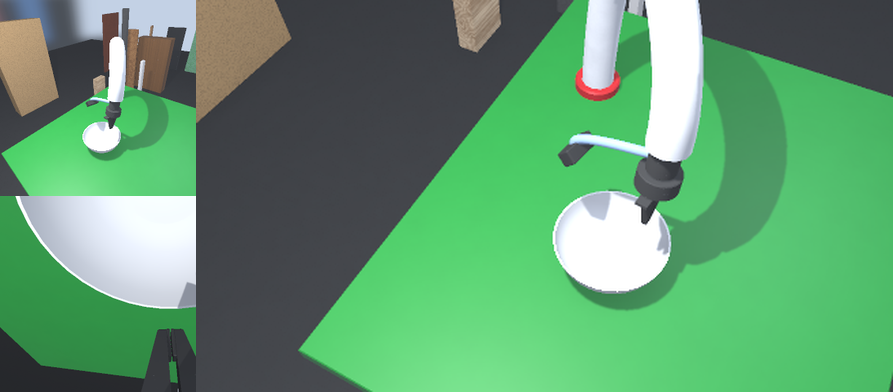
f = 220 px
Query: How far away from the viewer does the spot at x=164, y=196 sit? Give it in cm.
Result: 18.1 centimetres
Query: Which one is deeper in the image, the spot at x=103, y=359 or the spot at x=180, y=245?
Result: the spot at x=103, y=359
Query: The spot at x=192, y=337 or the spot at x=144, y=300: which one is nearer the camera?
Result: the spot at x=144, y=300
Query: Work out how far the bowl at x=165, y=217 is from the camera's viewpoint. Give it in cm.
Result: 19.5 centimetres
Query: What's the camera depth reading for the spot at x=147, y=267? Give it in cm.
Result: 21.6 centimetres
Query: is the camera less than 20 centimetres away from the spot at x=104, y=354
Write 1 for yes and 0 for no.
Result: 0
